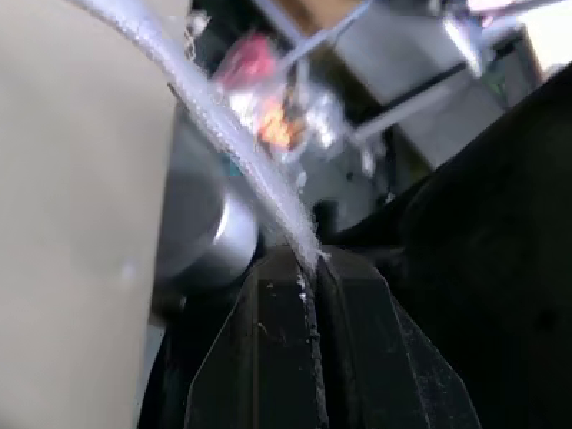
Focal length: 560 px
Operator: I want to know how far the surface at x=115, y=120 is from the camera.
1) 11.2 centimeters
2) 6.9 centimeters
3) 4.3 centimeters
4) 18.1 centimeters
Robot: 4)
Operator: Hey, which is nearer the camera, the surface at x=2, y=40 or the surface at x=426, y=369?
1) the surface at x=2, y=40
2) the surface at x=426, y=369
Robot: 2)
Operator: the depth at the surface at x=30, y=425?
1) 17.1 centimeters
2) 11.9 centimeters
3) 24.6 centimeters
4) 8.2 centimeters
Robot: 2)
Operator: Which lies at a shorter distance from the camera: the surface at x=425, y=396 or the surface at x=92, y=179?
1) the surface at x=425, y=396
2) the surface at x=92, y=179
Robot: 1)
